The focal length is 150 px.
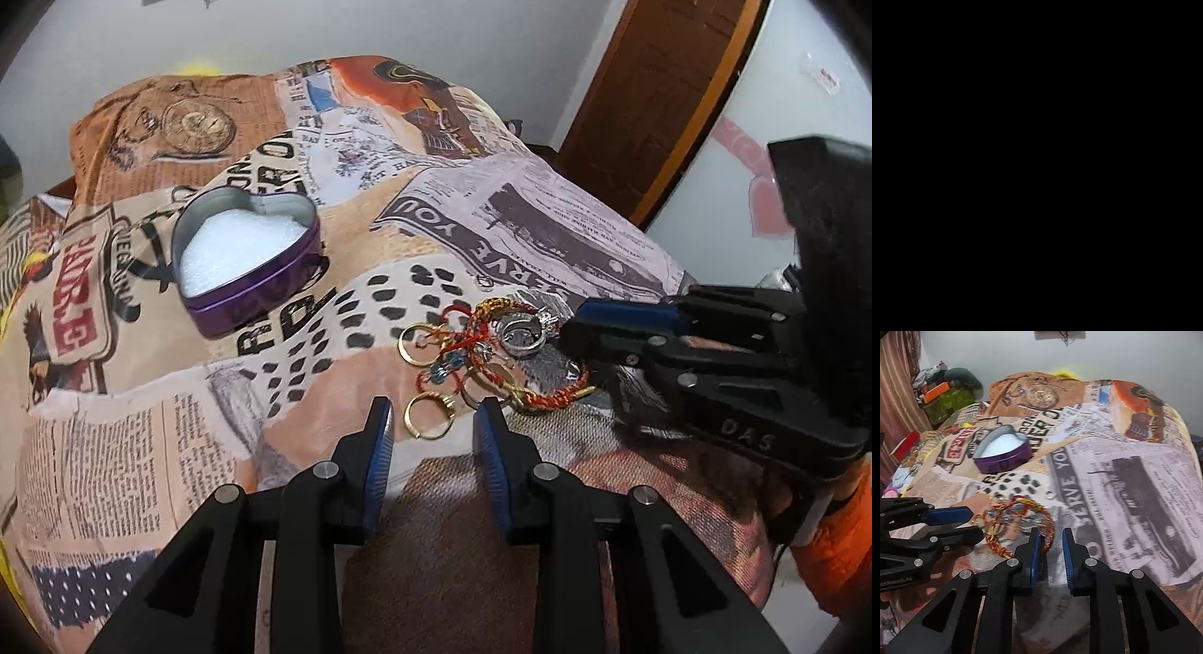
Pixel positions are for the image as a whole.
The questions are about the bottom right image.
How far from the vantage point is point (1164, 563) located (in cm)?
9.7

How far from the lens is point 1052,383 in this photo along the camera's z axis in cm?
53.6

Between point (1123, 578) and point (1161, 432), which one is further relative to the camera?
point (1161, 432)

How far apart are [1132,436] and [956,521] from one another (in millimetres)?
359

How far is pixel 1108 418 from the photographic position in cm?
32.3

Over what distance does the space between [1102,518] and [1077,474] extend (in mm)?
61

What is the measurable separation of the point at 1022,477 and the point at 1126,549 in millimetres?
135

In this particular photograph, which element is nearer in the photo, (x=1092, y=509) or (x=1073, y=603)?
(x=1073, y=603)

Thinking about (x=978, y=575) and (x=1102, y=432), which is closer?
(x=978, y=575)

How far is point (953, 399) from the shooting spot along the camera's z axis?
1159mm

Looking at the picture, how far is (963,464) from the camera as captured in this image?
29.1cm

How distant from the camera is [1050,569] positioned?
0.106 m

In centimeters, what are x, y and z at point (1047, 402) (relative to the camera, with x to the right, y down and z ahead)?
(1.9, -32.9, 49.3)

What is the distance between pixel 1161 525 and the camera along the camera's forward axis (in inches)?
5.10

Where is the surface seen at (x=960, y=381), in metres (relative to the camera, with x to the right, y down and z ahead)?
(-0.840, -1.130, 1.094)

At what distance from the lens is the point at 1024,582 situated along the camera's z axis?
65mm

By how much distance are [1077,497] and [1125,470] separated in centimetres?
8.6
